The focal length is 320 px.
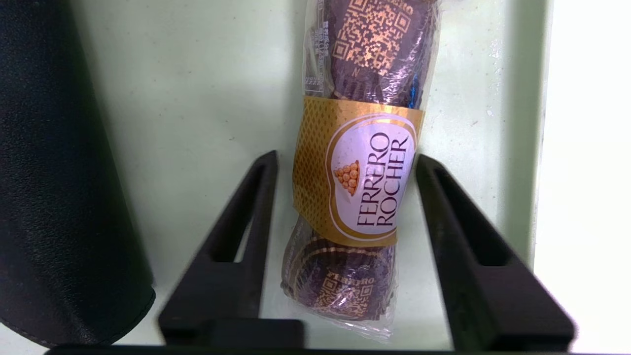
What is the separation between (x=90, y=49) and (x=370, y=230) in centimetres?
11.7

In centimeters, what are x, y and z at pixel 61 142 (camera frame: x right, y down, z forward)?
(-7.8, -1.1, 9.6)

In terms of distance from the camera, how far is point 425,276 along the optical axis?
13.6 centimetres

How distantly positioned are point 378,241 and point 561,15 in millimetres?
105

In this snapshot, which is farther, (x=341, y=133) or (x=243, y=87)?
(x=243, y=87)

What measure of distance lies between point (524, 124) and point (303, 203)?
0.293 feet

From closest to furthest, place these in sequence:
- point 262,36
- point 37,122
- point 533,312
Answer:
1. point 533,312
2. point 37,122
3. point 262,36

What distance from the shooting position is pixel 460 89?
118 millimetres

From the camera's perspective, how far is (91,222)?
4.11 inches

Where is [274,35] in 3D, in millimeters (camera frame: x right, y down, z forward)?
(-15, -51, 113)

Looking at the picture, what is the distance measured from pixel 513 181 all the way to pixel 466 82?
0.04m

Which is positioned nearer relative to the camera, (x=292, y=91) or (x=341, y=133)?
(x=341, y=133)

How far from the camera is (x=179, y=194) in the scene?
4.98 inches

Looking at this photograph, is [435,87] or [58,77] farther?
[435,87]

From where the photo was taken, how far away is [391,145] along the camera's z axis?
88 millimetres

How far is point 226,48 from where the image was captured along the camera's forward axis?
114mm

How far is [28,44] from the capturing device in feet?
0.29

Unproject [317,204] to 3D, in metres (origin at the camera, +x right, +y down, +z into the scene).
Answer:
(0.000, 0.008, 0.101)

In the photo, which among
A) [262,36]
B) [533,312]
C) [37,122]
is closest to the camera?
[533,312]

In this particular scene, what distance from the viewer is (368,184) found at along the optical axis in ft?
0.29

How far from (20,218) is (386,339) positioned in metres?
0.14

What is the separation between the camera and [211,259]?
8.2 cm

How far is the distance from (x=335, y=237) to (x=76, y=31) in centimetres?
11.0
